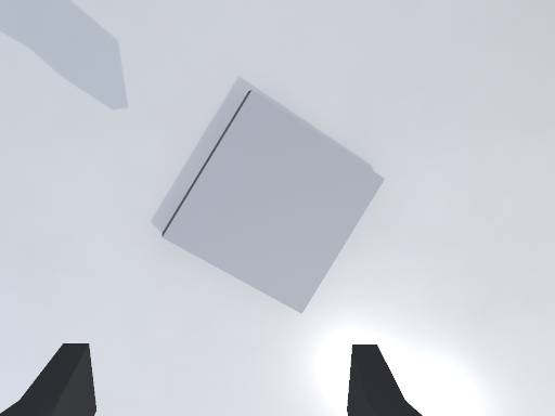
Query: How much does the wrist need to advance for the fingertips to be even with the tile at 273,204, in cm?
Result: About 11.8 centimetres
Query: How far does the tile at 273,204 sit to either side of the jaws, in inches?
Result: Right: 0.7 inches
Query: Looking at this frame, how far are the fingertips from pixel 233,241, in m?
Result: About 0.111 metres
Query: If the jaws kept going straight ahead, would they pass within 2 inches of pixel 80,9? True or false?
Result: False
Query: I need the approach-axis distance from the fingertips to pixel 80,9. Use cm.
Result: About 12.7 centimetres
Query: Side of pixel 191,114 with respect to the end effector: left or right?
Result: Left
